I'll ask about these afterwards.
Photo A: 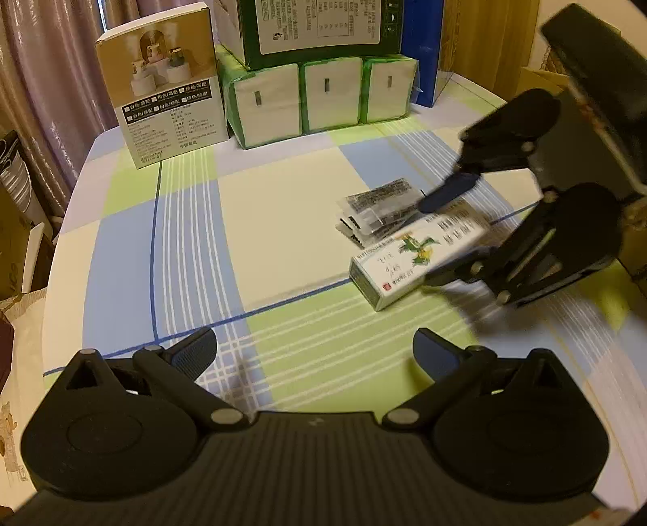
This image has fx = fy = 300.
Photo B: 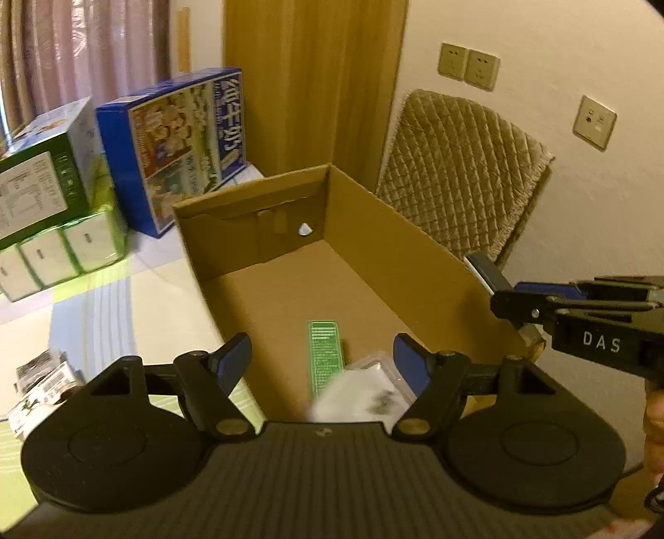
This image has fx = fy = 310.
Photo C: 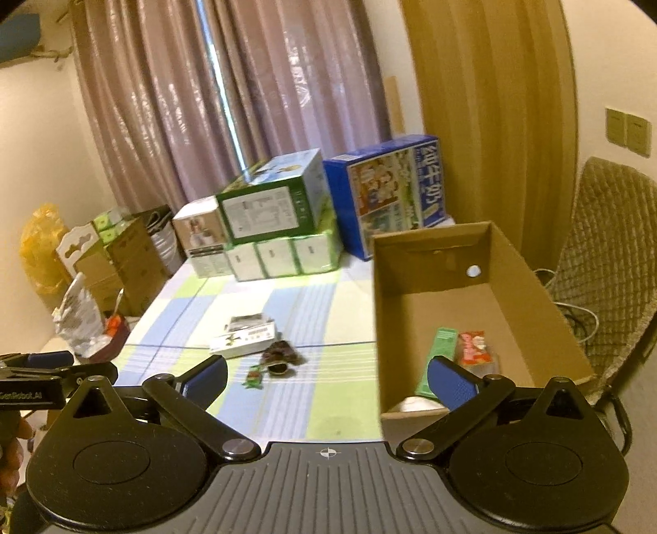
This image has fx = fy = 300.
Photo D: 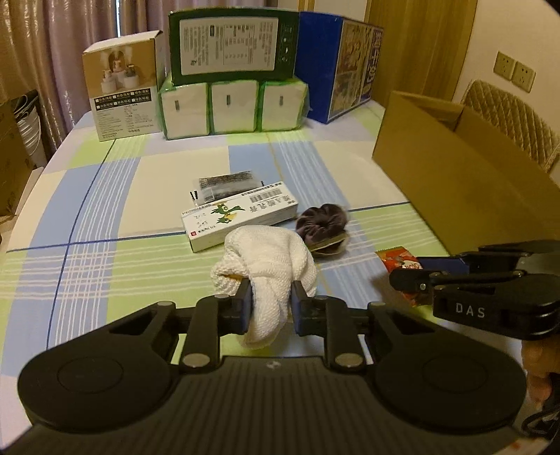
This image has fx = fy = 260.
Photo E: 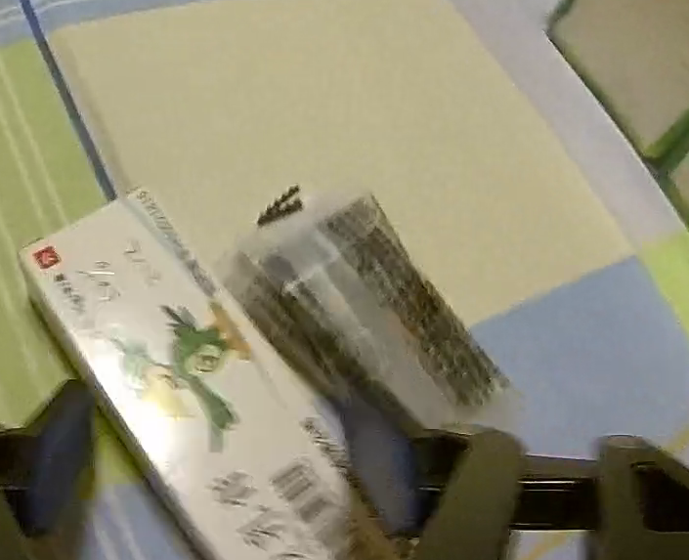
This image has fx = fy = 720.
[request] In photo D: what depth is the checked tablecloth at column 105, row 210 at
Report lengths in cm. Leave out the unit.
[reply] 29.5
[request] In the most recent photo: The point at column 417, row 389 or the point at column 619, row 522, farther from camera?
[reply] point at column 417, row 389
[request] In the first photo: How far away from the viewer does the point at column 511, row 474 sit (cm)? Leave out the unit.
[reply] 3.6
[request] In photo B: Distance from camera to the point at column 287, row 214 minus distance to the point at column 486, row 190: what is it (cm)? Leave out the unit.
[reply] -20.8
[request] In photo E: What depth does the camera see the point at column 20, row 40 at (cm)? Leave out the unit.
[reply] 21.4
